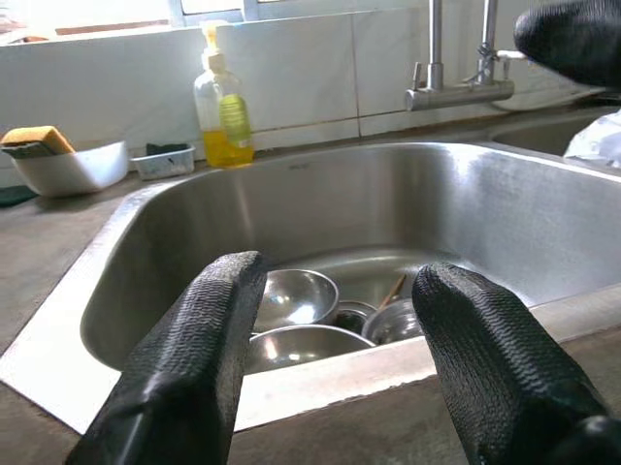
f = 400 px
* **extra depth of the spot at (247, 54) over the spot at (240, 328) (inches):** 20.1
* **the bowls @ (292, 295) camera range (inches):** 20.9
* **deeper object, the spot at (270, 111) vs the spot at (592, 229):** spot at (270, 111)
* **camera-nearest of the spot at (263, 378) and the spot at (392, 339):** spot at (263, 378)
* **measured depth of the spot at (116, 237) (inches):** 13.5
